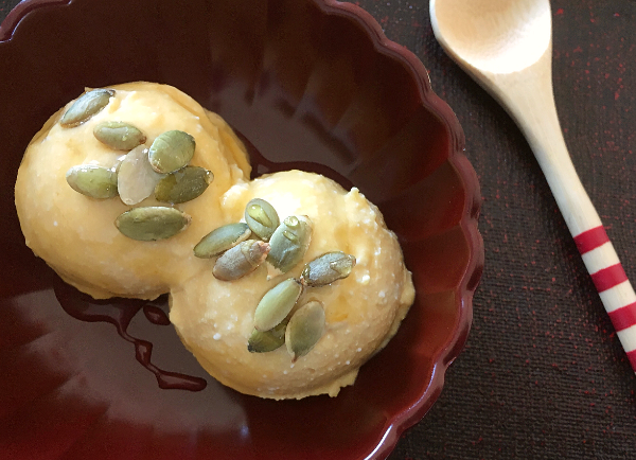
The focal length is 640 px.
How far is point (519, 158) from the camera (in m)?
0.14
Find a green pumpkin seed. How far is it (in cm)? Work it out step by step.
Position in the image: (152, 223)
Opposite edges: (116, 225), (189, 220)
Span in pixels = √((189 - 116)² + (225 - 220)²) = 73 px
True span ≈ 1.2 cm
Distance from the camera = focal length × true span / span in pixels = 640 × 1.2 / 73 = 10.5 cm
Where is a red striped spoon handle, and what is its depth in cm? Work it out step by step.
Position in the image: (611, 285)
Opposite edges: (589, 229), (635, 370)
Span in pixels = √((635 - 589)² + (370 - 229)²) = 148 px
True span ≈ 3.1 cm
Distance from the camera = focal length × true span / span in pixels = 640 × 3.1 / 148 = 13.4 cm
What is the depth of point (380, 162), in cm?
13.1
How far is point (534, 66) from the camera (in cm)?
13.7
